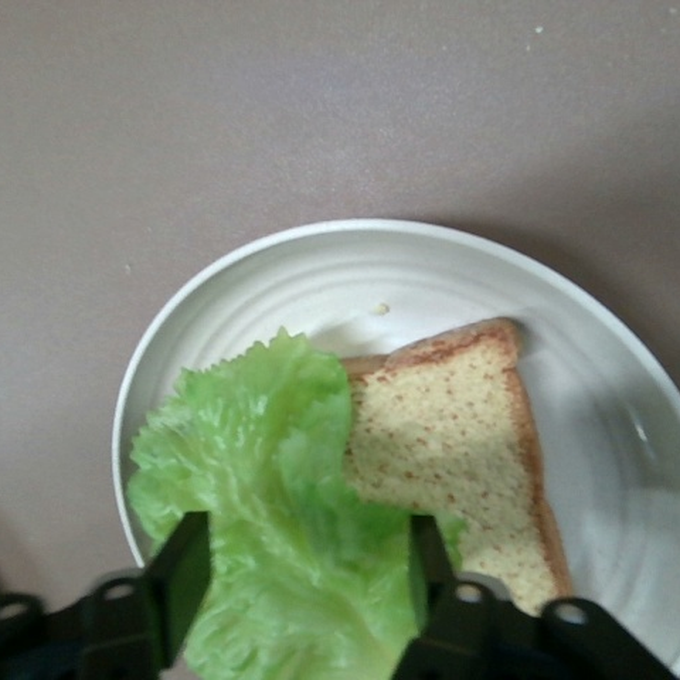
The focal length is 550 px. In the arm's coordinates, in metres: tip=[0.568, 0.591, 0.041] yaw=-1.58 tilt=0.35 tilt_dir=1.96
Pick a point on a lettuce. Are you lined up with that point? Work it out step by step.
Lettuce: pixel (276, 480)
Spot straight below the gripper: (313, 541)
Error right in the picture ≈ -0.013 m
Error up in the picture ≈ 0.016 m
Picture right, in the arm's axes = (cos(yaw), sin(yaw)) = (cos(-1.58), sin(-1.58)) = (-0.009, -1.000)
Picture up, in the arm's axes = (-sin(yaw), cos(yaw)) = (1.000, -0.009)
Move = error right · picture right + error up · picture up = -0.013 · (-0.009, -1.000) + 0.016 · (1.000, -0.009) = (0.016, 0.013) m
New position = tip + move = (0.568, 0.591) + (0.016, 0.013) = (0.584, 0.604) m
Distance to move = √(0.016² + 0.013²) = 0.021 m
Lined up (within 0.02 m)? 0.021 ≥ 0.02, so no
